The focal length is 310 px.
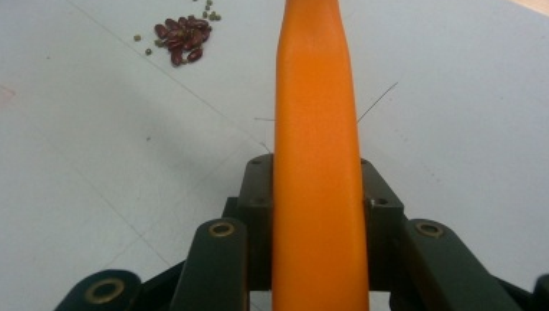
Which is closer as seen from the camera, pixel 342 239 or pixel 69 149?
pixel 342 239

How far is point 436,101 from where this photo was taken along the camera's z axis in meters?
0.240

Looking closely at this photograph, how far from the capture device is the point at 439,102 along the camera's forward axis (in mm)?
239

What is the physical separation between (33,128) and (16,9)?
0.464ft

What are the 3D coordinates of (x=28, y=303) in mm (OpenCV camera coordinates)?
(-124, 75, 157)

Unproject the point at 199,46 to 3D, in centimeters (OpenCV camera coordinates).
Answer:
(-6.2, -8.9, 25.9)

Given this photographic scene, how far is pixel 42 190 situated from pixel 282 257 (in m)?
0.183

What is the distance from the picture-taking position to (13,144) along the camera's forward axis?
0.672 feet

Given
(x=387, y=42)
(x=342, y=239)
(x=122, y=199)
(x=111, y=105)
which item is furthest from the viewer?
(x=387, y=42)

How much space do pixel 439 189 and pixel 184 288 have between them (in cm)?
19.1

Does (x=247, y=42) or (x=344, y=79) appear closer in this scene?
(x=344, y=79)

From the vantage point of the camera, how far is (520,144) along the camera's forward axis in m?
0.220

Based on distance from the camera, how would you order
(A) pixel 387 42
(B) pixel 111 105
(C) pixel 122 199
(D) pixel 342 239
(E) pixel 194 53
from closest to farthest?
1. (D) pixel 342 239
2. (C) pixel 122 199
3. (B) pixel 111 105
4. (E) pixel 194 53
5. (A) pixel 387 42

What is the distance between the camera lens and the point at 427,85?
0.249 m

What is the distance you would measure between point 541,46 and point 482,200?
185 mm

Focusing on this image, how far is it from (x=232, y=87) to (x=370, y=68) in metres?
0.113

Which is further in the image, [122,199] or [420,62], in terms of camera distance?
[420,62]

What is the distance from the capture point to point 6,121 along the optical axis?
0.214 metres

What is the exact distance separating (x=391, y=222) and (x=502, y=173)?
0.592 feet

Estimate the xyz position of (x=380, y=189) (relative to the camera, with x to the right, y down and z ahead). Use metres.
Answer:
(0.029, 0.009, 0.085)

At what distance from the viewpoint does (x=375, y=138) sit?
0.219 m

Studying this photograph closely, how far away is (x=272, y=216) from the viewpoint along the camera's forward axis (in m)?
0.078

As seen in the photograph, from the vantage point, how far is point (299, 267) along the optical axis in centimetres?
7.2
